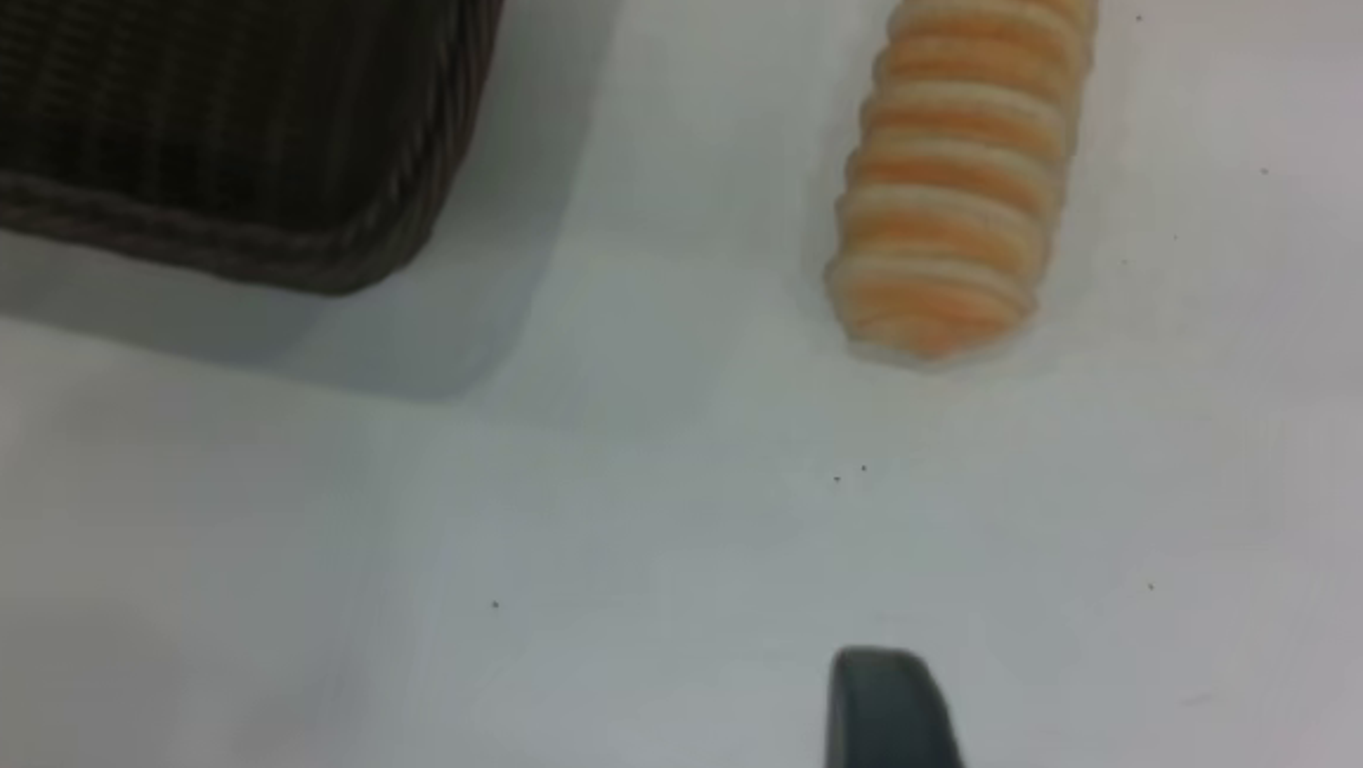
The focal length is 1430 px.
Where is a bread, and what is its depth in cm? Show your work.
Position in the image: (962, 171)
Edges: (863, 110), (1072, 162)
Apparent size = sqrt((1072 - 863)^2 + (162 - 110)^2) = 215 px
Actual size: about 6.4 cm
Distance from the camera = focal length * actual size / apparent size = 1430 * 6.4 / 215 = 42.6 cm
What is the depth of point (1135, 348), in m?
0.443
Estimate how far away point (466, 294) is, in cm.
47.9
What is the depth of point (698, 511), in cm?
44.5
